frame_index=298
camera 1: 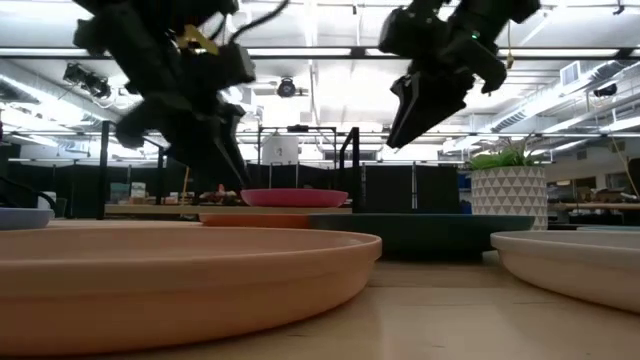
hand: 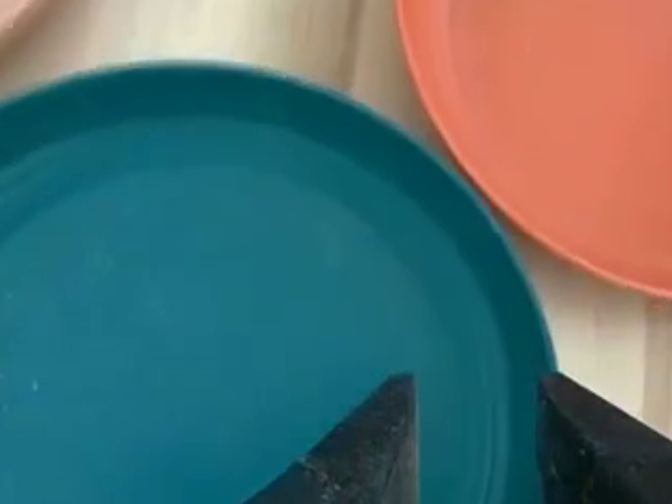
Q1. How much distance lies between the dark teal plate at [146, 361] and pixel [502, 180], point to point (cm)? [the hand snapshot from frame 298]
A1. 12.6 cm

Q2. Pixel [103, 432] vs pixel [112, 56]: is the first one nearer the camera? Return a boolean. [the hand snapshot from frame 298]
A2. True

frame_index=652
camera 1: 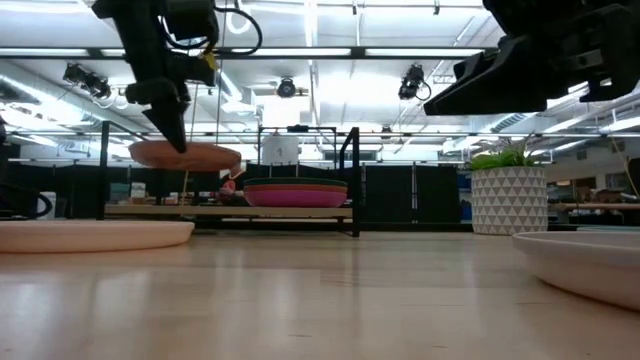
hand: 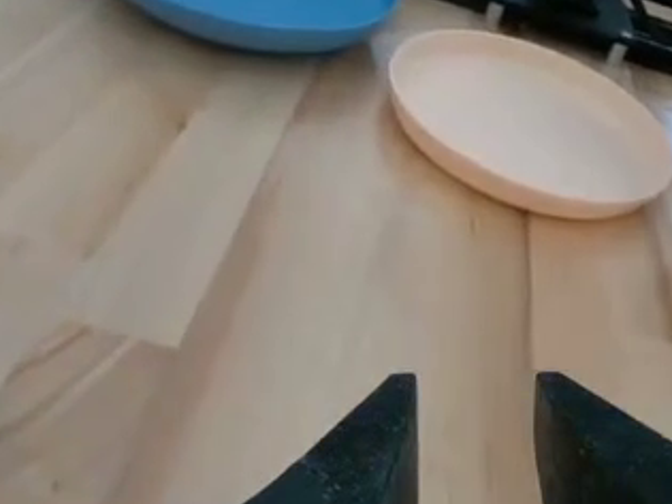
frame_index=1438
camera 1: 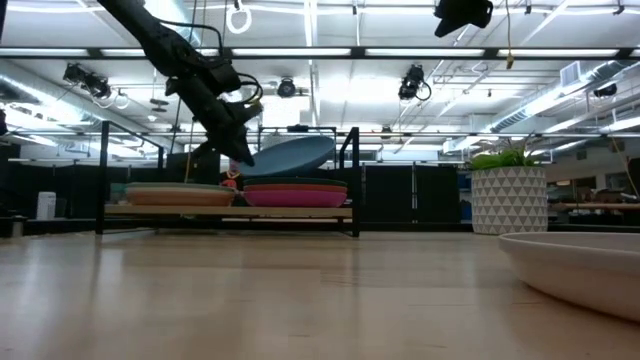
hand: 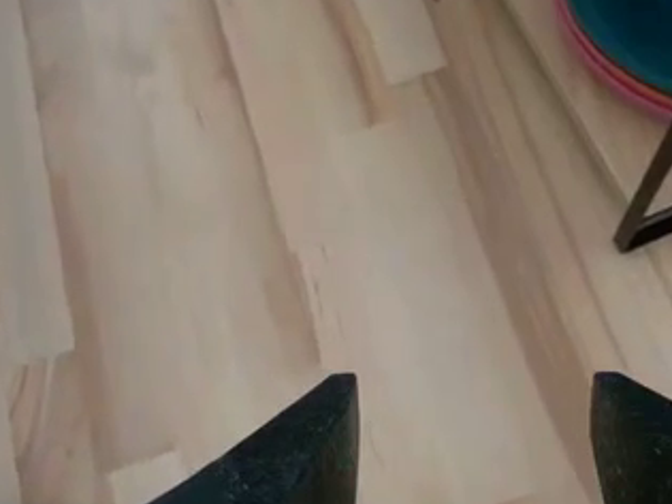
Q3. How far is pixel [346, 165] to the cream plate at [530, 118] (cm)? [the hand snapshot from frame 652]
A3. 14.9 cm

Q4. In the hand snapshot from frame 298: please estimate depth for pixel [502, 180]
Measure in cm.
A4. 23.0 cm

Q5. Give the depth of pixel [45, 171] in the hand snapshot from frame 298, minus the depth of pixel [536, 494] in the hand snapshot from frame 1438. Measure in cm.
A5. -14.6 cm

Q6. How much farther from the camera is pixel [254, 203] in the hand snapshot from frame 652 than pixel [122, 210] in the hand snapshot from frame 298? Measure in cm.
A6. 11.6 cm

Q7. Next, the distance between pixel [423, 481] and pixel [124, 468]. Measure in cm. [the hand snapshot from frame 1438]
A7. 16.9 cm

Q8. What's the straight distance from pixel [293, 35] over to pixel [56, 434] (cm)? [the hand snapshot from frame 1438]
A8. 29.5 cm

